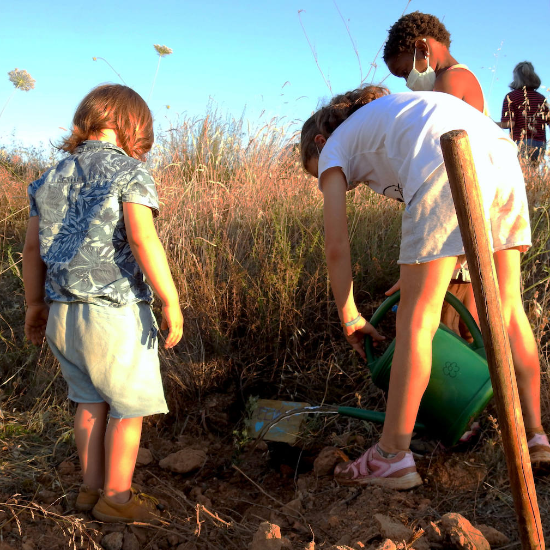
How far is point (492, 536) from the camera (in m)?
1.560
